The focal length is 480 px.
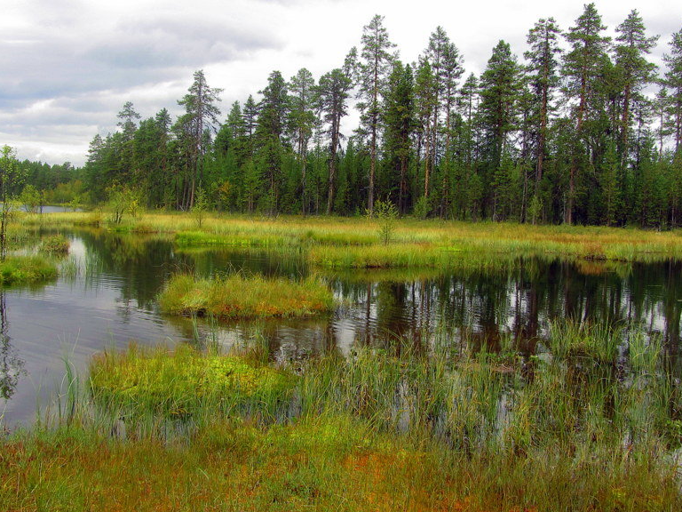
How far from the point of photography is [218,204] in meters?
61.1

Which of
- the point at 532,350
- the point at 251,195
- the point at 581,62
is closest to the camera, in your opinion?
the point at 532,350

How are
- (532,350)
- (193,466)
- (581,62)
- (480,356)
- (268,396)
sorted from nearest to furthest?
(193,466) < (268,396) < (480,356) < (532,350) < (581,62)

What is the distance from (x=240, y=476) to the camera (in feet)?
14.2

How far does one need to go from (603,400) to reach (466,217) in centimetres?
4695

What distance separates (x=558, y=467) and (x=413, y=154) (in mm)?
46771

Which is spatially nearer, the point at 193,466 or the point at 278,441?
the point at 193,466

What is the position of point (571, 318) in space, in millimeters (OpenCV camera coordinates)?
(6454, 1753, 13564)

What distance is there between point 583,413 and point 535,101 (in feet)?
146

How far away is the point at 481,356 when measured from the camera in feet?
26.6

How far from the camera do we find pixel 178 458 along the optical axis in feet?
15.2

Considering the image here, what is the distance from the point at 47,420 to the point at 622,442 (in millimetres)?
6368

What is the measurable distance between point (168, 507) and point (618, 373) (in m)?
8.28

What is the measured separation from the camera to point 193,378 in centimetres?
698

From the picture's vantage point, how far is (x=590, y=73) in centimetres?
4194

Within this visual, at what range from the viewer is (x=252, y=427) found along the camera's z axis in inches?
219

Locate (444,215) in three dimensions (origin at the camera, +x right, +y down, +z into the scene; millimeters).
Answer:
(11024, -4313, 51521)

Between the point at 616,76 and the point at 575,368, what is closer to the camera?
the point at 575,368

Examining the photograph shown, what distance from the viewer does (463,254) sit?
2754cm

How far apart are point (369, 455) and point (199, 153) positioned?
213 ft

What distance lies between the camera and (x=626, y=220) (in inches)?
1854

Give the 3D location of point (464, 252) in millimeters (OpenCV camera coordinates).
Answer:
(7186, -183, 28055)

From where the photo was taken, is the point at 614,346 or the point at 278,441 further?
the point at 614,346
